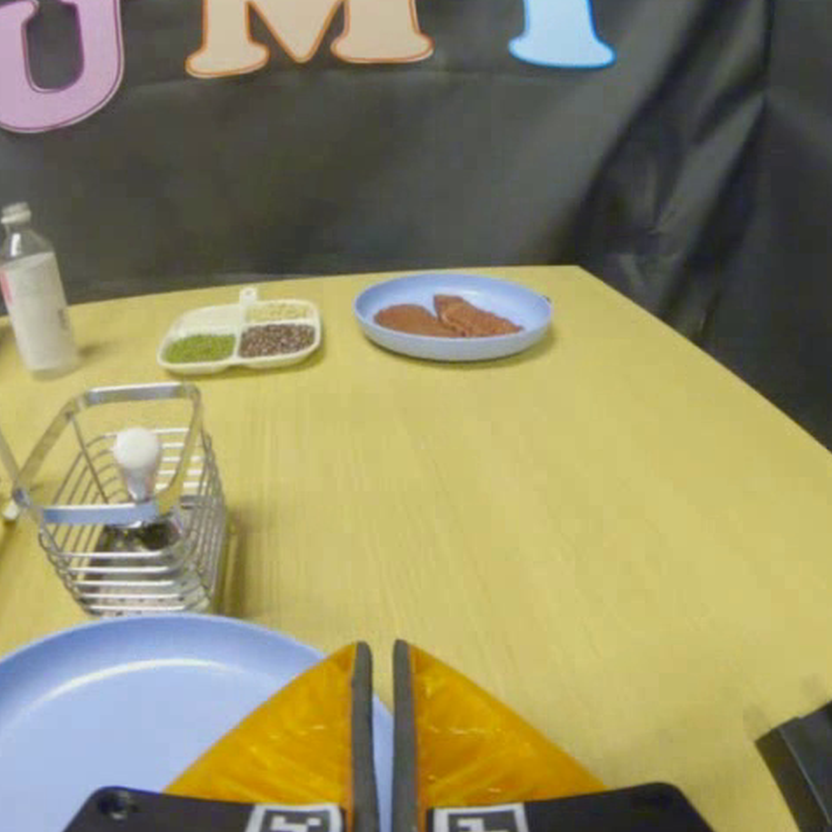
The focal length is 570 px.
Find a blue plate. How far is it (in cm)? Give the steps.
Pixel: (485, 291)
Edges: (357, 317), (549, 317)
Span in the image = 549 − 357 = 192 px
Actual span ≈ 20.0 cm
Depth = focal length × actual span ÷ span in the image = 570 × 20.0 ÷ 192 = 59.4 cm
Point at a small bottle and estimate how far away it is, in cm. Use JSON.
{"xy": [34, 296], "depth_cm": 46.4}
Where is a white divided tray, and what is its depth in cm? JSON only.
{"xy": [250, 313], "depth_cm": 60.6}
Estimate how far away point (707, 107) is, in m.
0.68
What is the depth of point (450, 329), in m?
0.55
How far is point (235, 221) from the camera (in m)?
0.76
